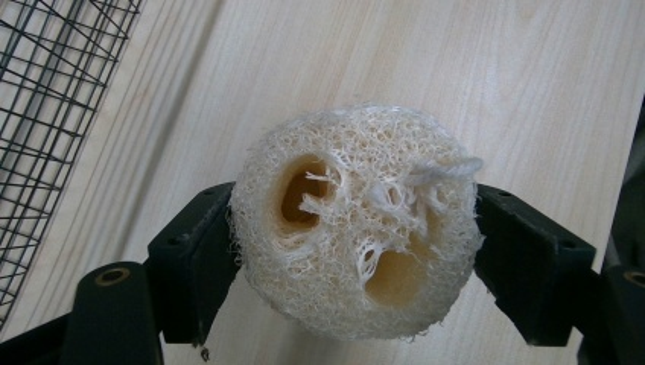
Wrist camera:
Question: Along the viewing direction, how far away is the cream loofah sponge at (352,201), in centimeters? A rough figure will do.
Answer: 8 centimeters

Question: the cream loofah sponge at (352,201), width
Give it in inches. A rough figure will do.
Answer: 2 inches

